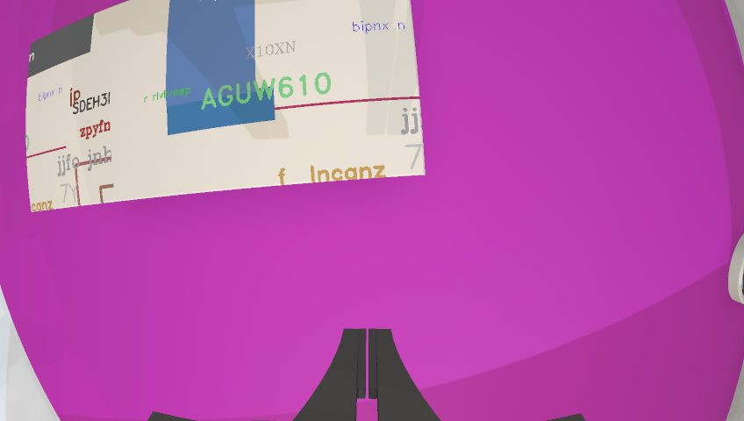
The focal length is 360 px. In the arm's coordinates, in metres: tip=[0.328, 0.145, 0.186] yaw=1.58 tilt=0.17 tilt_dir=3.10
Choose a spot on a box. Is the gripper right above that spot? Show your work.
Box: pixel (221, 98)
Where the gripper would land: (365, 241)
Offset right in the picture ≈ -0.064 m
Offset up in the picture ≈ 0.083 m
Picture right, in the arm's axes = (cos(yaw), sin(yaw)) = (cos(1.58), sin(1.58)) = (-0.009, 1.000)
Picture up, in the arm's axes = (-sin(yaw), cos(yaw)) = (-1.000, -0.009)
Move = offset right × picture right + offset up × picture up = -0.064 × (-0.009, 1.000) + 0.083 × (-1.000, -0.009) = (-0.082, -0.065) m
Goal = tip + move = (0.328, 0.145) + (-0.082, -0.065) = (0.246, 0.080) m
Distance to move = √((-0.082)² + (-0.065)²) = 0.105 m
Lined up (within 0.02 m)? 0.105 ≥ 0.02, so no
